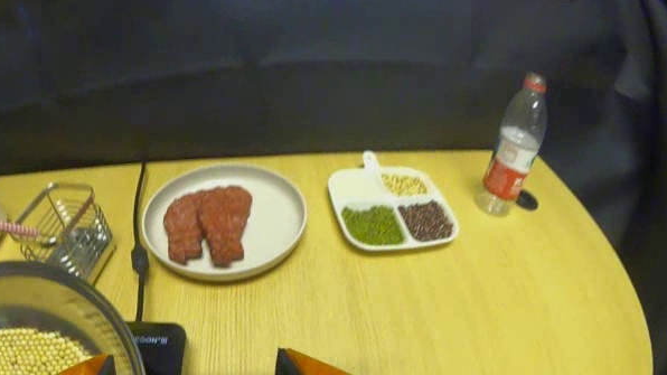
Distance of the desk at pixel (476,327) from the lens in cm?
Around 35.9 centimeters.
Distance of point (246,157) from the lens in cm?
Around 58.8 centimeters.
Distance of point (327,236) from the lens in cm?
Around 45.9 centimeters.
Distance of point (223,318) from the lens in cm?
Around 34.1 centimeters.
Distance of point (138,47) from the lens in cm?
Around 40.1 centimeters.
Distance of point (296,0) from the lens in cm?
Around 41.6 centimeters.
